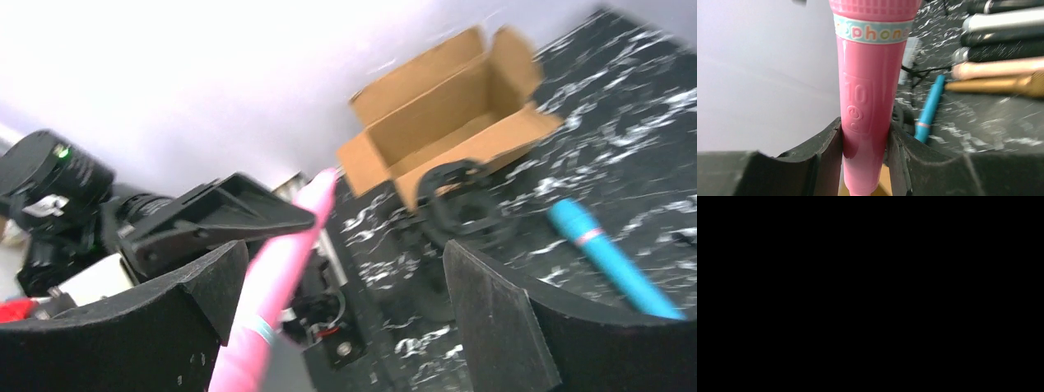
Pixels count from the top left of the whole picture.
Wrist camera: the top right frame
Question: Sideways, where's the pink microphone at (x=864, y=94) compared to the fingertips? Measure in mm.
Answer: 1 mm to the right

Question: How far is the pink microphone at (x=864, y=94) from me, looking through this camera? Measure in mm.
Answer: 91 mm

